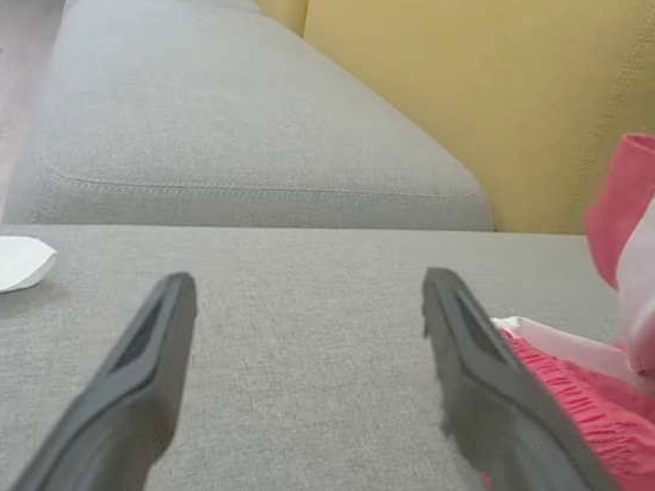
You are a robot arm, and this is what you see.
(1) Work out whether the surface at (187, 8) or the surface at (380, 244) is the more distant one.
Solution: surface at (187, 8)
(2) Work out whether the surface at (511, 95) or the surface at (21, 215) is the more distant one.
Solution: surface at (511, 95)
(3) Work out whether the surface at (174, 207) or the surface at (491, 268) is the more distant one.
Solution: surface at (174, 207)
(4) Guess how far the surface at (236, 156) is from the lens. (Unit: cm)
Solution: 62.3
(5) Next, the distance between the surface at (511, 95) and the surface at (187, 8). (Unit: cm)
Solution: 87.7
